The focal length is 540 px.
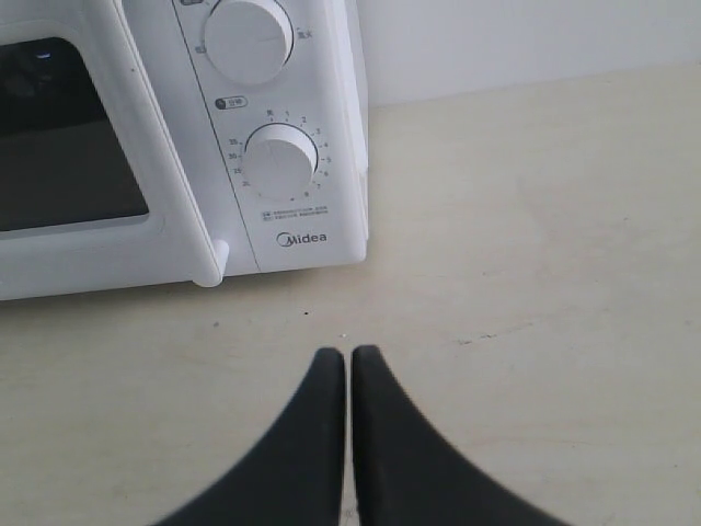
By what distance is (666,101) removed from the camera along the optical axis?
0.57m

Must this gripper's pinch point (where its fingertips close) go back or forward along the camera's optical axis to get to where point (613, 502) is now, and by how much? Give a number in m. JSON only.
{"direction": "forward", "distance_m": 0.132}

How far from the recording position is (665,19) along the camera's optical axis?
0.61m

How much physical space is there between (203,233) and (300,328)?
0.305 ft

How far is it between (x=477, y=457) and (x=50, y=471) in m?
0.24

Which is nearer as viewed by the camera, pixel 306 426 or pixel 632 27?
pixel 306 426

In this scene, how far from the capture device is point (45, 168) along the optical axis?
0.35m

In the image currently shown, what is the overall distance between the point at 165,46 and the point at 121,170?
0.303 feet

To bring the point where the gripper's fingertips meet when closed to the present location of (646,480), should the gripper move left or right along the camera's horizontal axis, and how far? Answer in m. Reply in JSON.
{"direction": "right", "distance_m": 0.142}

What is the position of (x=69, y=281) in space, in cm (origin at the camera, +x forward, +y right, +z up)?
(40.5, -20.8, -3.0)

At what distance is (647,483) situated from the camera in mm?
257

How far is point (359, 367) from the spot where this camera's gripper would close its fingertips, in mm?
16

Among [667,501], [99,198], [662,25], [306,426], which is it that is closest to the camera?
[306,426]

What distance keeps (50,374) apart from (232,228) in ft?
0.53

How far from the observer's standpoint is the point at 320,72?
0.31m

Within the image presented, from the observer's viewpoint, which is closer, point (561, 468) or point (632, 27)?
point (561, 468)

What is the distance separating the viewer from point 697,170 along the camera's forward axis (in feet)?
1.51

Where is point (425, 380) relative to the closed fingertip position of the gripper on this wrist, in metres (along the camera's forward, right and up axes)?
(0.204, 0.046, -0.052)

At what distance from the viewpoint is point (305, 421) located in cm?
8.4

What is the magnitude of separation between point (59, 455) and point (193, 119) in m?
0.21

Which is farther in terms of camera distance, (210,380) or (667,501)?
(210,380)

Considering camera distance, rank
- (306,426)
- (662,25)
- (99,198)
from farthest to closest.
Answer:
(662,25) → (99,198) → (306,426)

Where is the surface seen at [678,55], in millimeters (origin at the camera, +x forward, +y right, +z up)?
(637, 385, 217)

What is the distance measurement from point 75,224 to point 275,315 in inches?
6.05

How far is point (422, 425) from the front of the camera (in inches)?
3.32

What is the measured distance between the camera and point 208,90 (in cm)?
31.9

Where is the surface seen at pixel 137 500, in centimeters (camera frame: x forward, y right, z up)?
(29.0, -11.2, -13.8)
